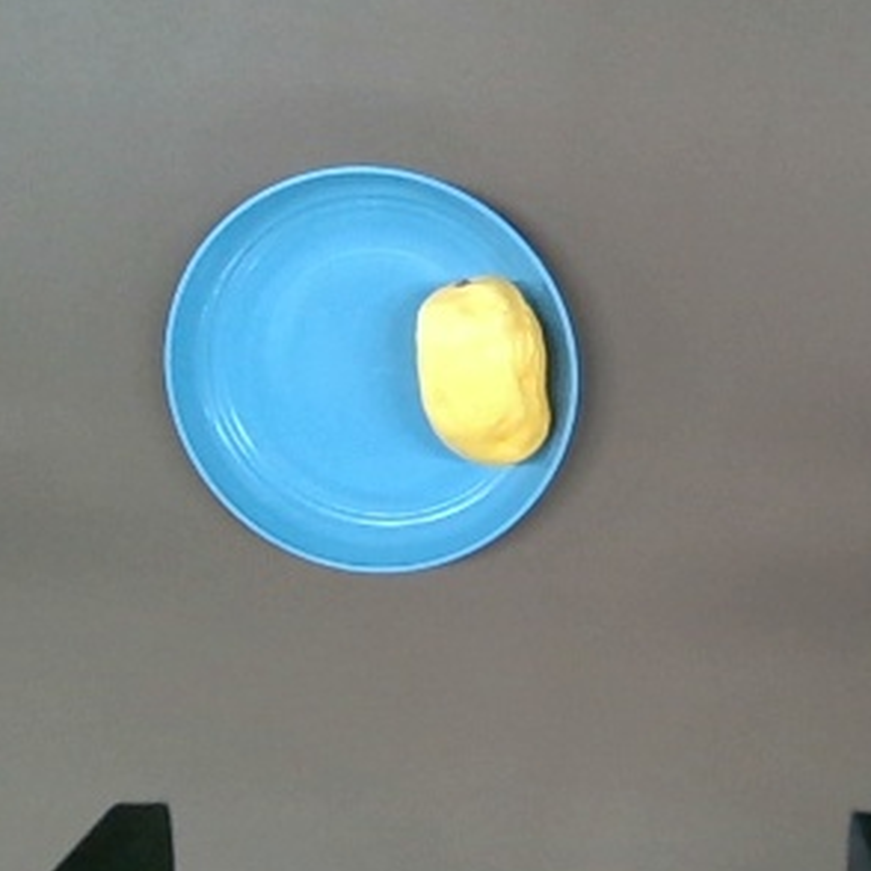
Suppose the blue plate at column 303, row 428 gets the label 'smaller item' and the yellow potato gets 'larger item'. Is that labeling mistaken? Answer: yes
If the blue plate at column 303, row 428 rested centered on top of the yellow potato, would it hide the yellow potato from a camera looking straight down? Answer: yes
